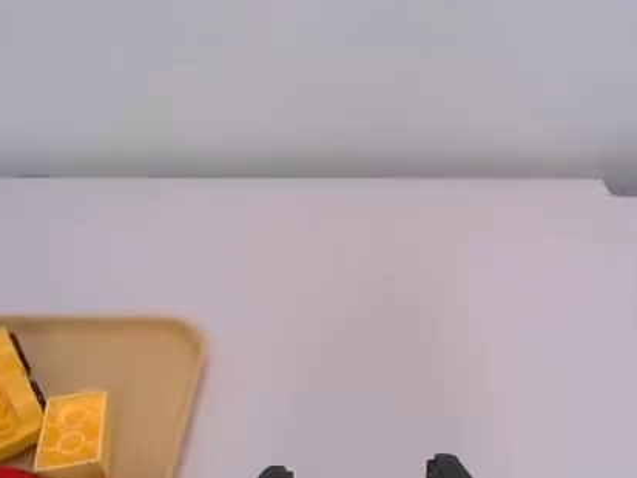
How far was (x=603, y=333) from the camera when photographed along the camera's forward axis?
38.9 cm

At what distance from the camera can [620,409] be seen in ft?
1.112

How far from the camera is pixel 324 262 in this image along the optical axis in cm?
46.4

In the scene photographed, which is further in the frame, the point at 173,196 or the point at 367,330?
the point at 173,196

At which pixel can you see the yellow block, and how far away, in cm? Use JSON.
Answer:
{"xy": [74, 432], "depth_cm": 31.7}

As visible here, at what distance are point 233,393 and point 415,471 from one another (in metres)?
0.119

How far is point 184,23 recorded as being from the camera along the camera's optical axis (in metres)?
0.524

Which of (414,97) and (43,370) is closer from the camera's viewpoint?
(43,370)

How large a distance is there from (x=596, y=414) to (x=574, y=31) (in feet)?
1.063

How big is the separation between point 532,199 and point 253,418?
31.8 centimetres

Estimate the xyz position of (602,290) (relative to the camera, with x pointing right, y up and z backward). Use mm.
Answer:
(206, -37, -422)

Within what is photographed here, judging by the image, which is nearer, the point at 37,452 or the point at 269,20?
the point at 37,452

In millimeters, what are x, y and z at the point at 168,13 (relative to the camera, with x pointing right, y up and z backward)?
(-124, 187, -520)

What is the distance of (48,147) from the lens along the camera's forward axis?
60.1 centimetres

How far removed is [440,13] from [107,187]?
33.1cm

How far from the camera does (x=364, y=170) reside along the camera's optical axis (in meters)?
0.590

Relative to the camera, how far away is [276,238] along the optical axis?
49.1 centimetres

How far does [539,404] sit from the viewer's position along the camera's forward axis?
34.6cm
